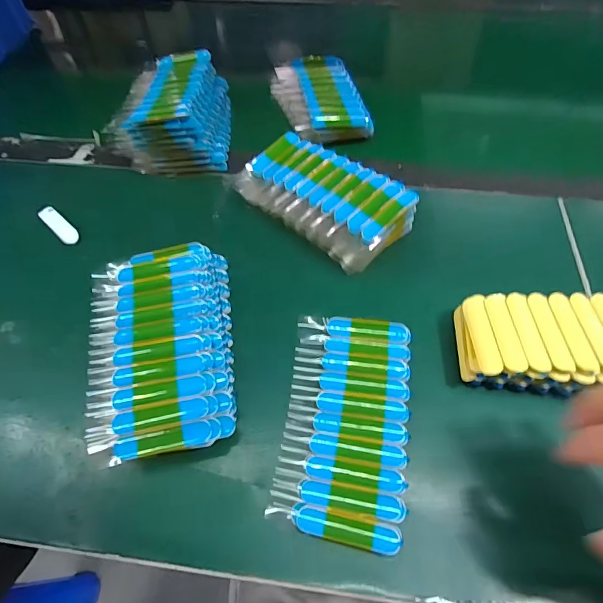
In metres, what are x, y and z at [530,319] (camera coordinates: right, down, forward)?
(0.163, 0.013, 0.290)

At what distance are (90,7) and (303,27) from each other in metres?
0.868

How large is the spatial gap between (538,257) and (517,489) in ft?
0.728

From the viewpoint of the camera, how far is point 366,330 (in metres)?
0.321

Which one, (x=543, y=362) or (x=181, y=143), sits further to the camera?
(x=181, y=143)

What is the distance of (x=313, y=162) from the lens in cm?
38.7

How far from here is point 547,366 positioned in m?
0.268

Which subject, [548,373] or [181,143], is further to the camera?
[181,143]

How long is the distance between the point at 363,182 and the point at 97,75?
2.468 ft

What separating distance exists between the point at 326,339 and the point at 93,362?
0.560ft

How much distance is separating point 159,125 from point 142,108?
37mm

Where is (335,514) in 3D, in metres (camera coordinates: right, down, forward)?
(0.021, 0.131, 0.252)

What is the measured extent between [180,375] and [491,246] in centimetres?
32.5

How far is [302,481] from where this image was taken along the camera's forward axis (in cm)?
26.6

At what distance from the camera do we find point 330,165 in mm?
383

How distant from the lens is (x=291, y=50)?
54.91 inches

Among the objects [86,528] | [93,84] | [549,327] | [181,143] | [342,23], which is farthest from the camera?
[342,23]

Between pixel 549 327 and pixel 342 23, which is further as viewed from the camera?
pixel 342 23

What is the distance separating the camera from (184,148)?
0.417 meters

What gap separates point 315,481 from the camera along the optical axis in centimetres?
26.5

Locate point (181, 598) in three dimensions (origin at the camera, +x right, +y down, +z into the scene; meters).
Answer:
(-0.272, 0.673, 0.926)

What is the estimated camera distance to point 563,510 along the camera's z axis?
31.4cm

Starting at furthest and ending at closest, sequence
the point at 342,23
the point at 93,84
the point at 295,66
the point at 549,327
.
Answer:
the point at 342,23
the point at 93,84
the point at 295,66
the point at 549,327
